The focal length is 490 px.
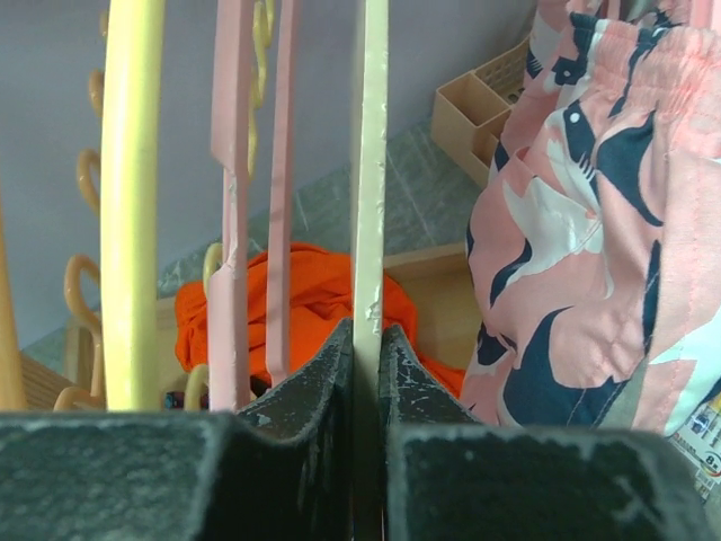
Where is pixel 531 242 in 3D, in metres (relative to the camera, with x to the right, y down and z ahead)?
(0.092, -0.015, 0.255)

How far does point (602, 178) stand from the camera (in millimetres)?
158

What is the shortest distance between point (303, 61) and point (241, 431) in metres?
0.56

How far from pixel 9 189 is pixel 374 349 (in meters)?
0.48

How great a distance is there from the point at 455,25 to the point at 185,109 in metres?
0.36

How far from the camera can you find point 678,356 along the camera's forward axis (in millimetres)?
130

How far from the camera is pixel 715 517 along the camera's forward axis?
0.48 m

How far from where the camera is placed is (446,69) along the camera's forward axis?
68.2 cm

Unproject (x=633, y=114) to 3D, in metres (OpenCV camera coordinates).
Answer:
(0.095, -0.054, 0.161)

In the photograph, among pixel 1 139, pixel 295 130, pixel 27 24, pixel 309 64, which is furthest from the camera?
pixel 295 130

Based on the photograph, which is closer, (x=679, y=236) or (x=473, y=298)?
(x=679, y=236)

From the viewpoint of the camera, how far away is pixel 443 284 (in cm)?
59.3

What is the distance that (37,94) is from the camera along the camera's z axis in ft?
1.35

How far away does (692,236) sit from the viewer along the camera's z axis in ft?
0.42

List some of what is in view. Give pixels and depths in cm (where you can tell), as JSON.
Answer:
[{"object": "pale cream hanger", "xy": [371, 169]}, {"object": "yellow hanger", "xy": [132, 169]}, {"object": "orange garment", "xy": [312, 293], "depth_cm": 51.0}]

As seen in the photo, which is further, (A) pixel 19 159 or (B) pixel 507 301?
(A) pixel 19 159

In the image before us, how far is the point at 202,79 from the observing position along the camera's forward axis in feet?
1.59

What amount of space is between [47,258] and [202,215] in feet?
0.55
